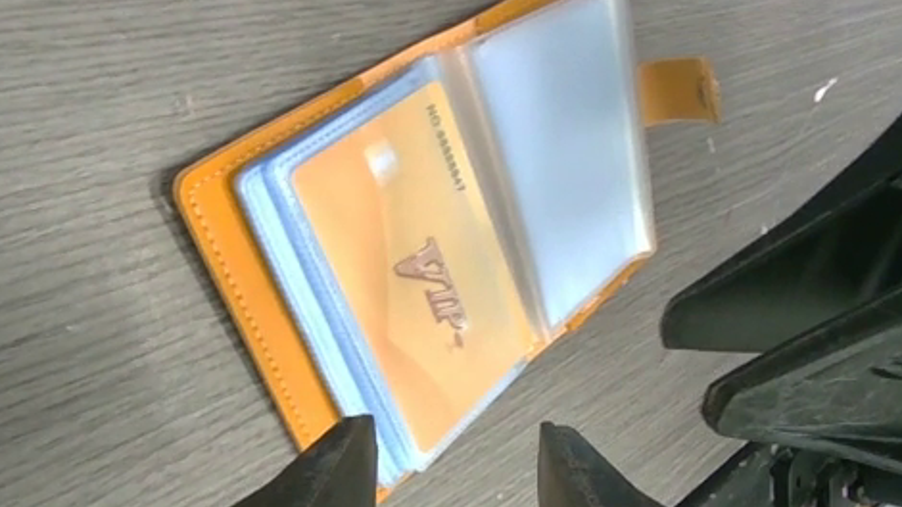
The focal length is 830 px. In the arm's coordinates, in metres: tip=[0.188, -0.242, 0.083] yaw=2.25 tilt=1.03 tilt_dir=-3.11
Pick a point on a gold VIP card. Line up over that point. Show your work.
Gold VIP card: pixel (386, 189)
Spot straight below the gripper: (242, 387)
Offset right in the image ≈ 0.035 m
Offset up in the image ≈ 0.048 m
Image right, in the arm's axes = (cos(yaw), sin(yaw)) = (cos(2.25), sin(2.25)) = (-0.628, 0.778)
Image up, in the arm's axes = (-sin(yaw), cos(yaw)) = (-0.778, -0.628)
Move = offset right * image right + offset up * image up = 0.035 * (-0.628, 0.778) + 0.048 * (-0.778, -0.628) = (-0.059, -0.003) m
Goal = tip + move = (0.188, -0.242) + (-0.059, -0.003) = (0.129, -0.245) m
Distance to move = sqrt((-0.059)^2 + (-0.003)^2) = 0.059 m
Lined up already (within 0.02 m)? 0.059 >= 0.02, so no
